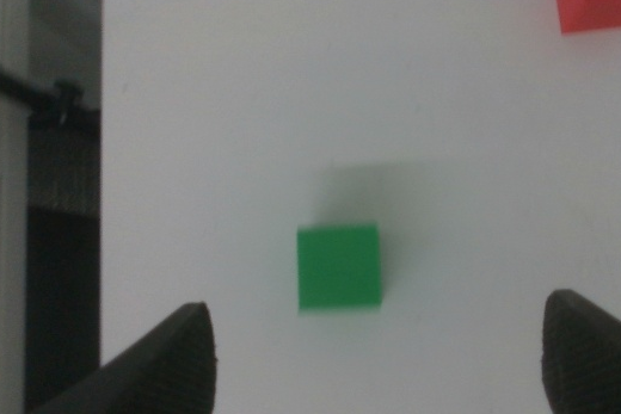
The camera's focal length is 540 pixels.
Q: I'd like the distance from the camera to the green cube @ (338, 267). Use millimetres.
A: I'd estimate 322 millimetres.
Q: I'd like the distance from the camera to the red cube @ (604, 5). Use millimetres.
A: I'd estimate 348 millimetres.
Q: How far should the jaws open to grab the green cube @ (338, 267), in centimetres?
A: Maybe 4.9 centimetres.
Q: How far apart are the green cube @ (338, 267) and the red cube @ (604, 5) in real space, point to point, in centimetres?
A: About 23.8 centimetres apart.
